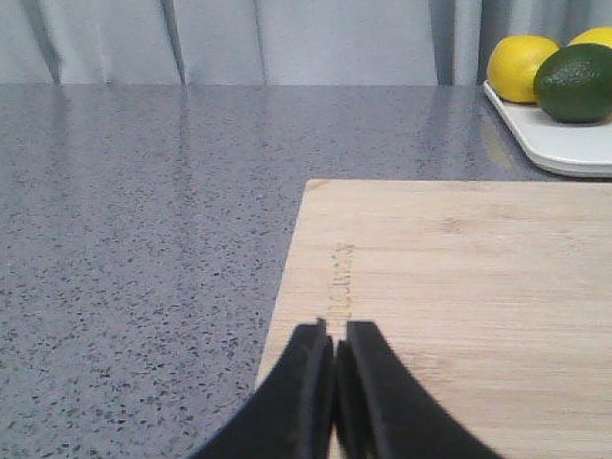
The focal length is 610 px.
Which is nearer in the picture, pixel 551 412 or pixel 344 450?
pixel 344 450

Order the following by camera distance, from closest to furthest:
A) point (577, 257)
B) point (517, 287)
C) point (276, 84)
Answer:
point (517, 287) → point (577, 257) → point (276, 84)

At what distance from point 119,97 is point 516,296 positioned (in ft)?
1.653

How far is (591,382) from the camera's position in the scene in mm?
204

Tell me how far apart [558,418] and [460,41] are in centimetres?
54.3

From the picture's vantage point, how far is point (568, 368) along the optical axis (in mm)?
211

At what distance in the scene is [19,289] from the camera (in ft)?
0.982

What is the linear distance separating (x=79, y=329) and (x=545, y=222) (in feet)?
0.752

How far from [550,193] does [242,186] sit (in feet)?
0.638

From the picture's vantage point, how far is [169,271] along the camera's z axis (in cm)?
31.1

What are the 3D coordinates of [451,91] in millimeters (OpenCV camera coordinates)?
(156, -148, 647)

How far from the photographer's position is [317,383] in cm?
9.7

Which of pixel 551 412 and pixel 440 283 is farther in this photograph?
pixel 440 283

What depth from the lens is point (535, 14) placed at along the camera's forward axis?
64.8 centimetres

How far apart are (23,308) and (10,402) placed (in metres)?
0.066

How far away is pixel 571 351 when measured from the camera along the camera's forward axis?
219 mm

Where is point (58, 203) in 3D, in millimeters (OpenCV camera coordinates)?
(-154, -16, 392)

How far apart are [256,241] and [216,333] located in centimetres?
8.6

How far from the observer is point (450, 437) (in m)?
0.076

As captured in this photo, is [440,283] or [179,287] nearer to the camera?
[440,283]

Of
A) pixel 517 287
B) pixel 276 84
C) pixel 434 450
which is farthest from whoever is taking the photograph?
pixel 276 84

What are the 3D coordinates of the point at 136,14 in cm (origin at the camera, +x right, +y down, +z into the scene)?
(-17.7, -22.6, 65.0)

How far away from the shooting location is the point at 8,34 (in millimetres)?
669
